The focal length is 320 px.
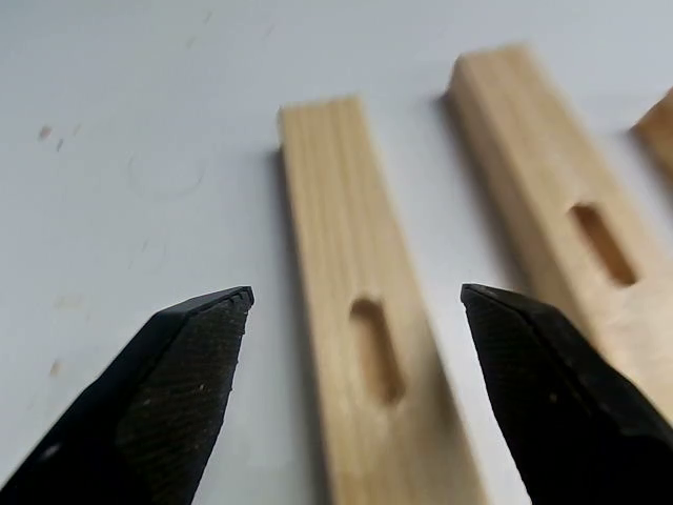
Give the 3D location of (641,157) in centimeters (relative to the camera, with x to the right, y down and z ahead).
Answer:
(13.8, -5.5, 14.9)

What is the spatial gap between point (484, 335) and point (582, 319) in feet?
0.14

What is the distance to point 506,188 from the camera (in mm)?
130

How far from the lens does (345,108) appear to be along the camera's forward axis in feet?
0.47

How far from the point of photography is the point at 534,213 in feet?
0.39

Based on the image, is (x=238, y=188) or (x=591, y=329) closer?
(x=591, y=329)

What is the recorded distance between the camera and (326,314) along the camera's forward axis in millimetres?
104

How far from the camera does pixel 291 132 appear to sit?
14.0cm

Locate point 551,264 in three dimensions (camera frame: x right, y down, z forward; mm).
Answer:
(71, -3, 112)

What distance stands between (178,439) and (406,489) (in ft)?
0.18

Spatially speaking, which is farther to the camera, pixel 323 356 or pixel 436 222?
pixel 436 222

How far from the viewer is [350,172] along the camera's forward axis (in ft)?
0.42

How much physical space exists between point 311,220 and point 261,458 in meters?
0.08

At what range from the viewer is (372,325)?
0.10 m

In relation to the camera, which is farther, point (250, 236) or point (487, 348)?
point (250, 236)

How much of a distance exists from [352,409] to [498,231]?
0.300 feet

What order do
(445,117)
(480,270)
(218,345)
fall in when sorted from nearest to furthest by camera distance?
1. (218,345)
2. (480,270)
3. (445,117)

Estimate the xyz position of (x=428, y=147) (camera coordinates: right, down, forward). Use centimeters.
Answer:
(3.7, -5.8, 14.8)

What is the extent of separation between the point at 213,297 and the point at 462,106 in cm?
14.5

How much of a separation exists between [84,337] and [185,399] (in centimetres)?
7.8

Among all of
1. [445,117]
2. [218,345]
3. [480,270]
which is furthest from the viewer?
[445,117]

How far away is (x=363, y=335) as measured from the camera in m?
0.10

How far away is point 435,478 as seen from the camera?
0.08m
